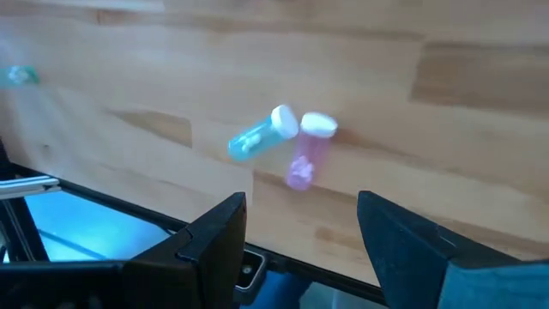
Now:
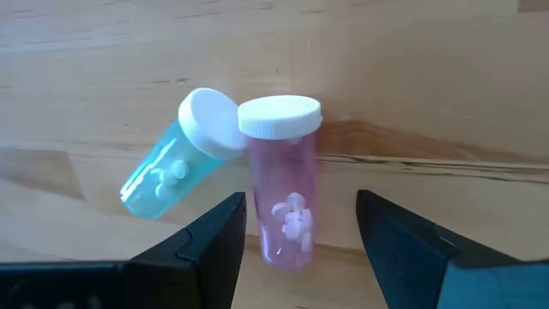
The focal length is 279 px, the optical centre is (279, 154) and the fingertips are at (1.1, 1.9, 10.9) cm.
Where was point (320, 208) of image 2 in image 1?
[324, 168]
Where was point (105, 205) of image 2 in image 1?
[204, 152]
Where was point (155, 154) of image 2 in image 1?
[249, 130]
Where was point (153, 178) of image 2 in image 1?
[242, 141]
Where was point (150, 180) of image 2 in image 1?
[241, 142]
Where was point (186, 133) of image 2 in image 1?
[275, 125]
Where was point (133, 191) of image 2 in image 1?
[232, 146]
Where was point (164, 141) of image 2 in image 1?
[256, 125]
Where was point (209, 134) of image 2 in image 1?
[285, 127]
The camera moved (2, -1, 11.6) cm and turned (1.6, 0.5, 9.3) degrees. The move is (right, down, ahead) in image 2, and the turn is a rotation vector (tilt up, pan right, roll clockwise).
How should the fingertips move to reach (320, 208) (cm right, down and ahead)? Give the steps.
Match in image 1: (324, 168)
Lens distortion: small
With the camera's turn undone = (324, 168) rotated by (-1.6, -0.5, -9.3) degrees = (324, 168)
Shift in y = 168 - 208 = -40 px
Pixels from centre = 168 - 154 = 14 px
Depth = (focal length * move down - pixels from centre * move ahead) / shift = (279 * (-1) - 14 * 11.6) / (-40) = (-279 - 162.4) / (-40) = -441.4 / (-40) = 11.0 cm
Right of the camera = (x - centre x) * depth / focal length = (320 - 279) * 11.0 / 279 = 1.6 cm
Down from the camera = (y - centre y) * depth / focal length = (208 - 154) * 11.0 / 279 = 2.1 cm
Offset = (right, down, depth) - fingertips = (1.6, 2.1, 11.0) - (1.1, 1.9, 10.9) = (0.5, 0.2, 0.1) cm
Would the fingertips close on that exact spot? yes
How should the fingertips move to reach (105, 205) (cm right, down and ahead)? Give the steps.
Match in image 1: (204, 152)
Lens distortion: small
With the camera's turn undone = (204, 152) rotated by (-1.6, -0.5, -9.3) degrees = (203, 172)
Shift in x = 203 - 105 = 98 px
Pixels from centre = 203 - 279 = -76 px
Depth = (focal length * move right - pixels from centre * move ahead) / shift = (279 * 2 - (-76) * 11.6) / 98 = (558 - (-881.6)) / 98 = 1439.6 / 98 = 14.7 cm
Right of the camera = (x - centre x) * depth / focal length = (105 - 279) * 14.7 / 279 = -9.2 cm
Down from the camera = (y - centre y) * depth / focal length = (205 - 154) * 14.7 / 279 = 2.7 cm
Offset = (right, down, depth) - fingertips = (-9.2, 2.7, 14.7) - (1.1, 1.9, 10.9) = (-10.3, 0.8, 3.8) cm
Would the fingertips close on that exact spot? no
